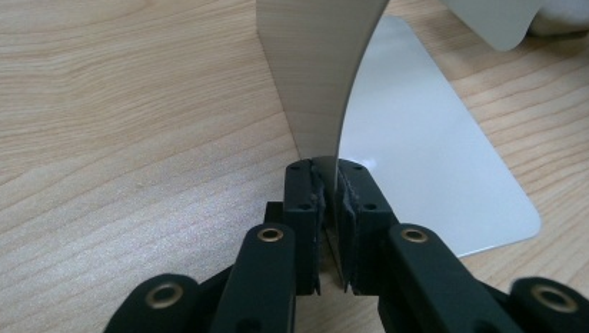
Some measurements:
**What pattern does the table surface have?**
It has a light wood grain pattern.

**closer one? the spot at (456, 125) / the upright panel seen at (315, 67)**
The closer one is the upright panel seen at (315, 67).

**Can you tell how far the spot seen at (433, 162) is from the camera in m?**
Maybe 0.132 m.

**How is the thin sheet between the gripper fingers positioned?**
It is standing upright on its edge.

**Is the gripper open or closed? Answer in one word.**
Closed

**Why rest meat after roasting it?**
Resting lets the juices settle back through the meat so it stays moist when cut.

